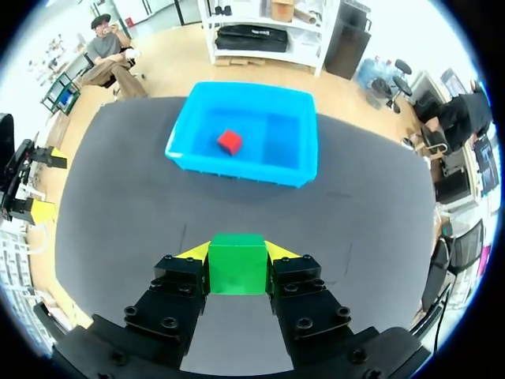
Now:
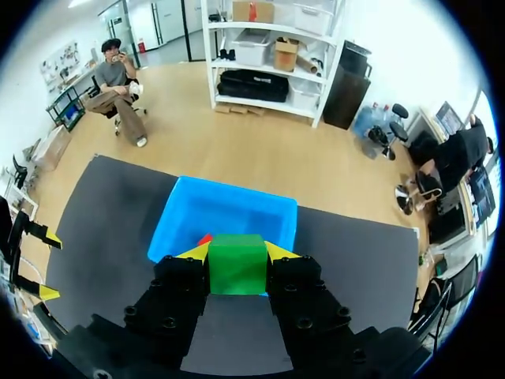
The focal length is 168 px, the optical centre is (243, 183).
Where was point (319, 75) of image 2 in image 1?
[318, 25]
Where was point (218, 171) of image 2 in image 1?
hidden
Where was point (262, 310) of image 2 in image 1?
[292, 216]
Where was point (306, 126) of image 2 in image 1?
[308, 75]
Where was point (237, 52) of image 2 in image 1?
[232, 7]
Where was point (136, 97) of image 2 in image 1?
[133, 62]
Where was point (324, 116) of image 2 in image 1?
[326, 66]
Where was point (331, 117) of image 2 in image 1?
[333, 67]
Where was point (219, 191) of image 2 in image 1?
[236, 92]
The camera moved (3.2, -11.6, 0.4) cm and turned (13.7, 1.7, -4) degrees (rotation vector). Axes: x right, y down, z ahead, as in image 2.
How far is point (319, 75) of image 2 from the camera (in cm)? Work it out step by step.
Match in image 1: (318, 25)
Lens distortion: too large to triangulate
Depth ~ 113.1 cm
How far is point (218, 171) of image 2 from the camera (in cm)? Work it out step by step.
Match in image 1: hidden, so can't triangulate
Depth ~ 129.6 cm
